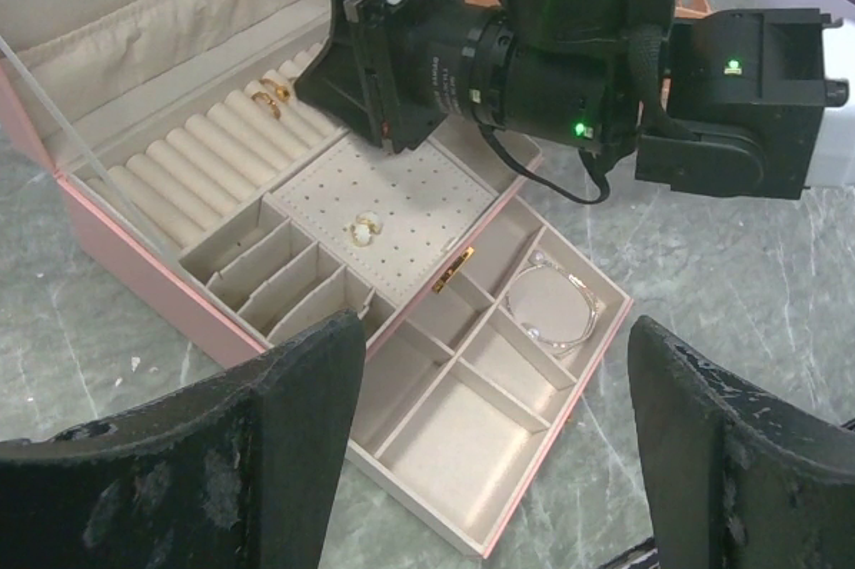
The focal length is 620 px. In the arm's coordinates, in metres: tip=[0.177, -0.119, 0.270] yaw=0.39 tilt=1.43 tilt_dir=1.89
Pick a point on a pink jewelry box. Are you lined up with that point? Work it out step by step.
Pink jewelry box: at (153, 5)
Where the gripper would land if lowered vertically: (310, 485)
Gap right in the picture ≈ -0.134 m
Gap up in the picture ≈ 0.198 m
Picture right, in the arm's axes = (cos(yaw), sin(yaw)) = (cos(0.39), sin(0.39)) = (0.925, 0.380)
Picture up, in the arm's axes = (-sin(yaw), cos(yaw)) = (-0.380, 0.925)
Move = gap right × picture right + gap up × picture up = -0.134 × (0.925, 0.380) + 0.198 × (-0.380, 0.925) = (-0.199, 0.132) m
Goal = tip + move = (0.177, -0.119) + (-0.199, 0.132) = (-0.022, 0.013) m
Length of the move = √((-0.199)² + 0.132²) = 0.239 m
Lined up (within 0.02 m)? 0.239 ≥ 0.02, so no
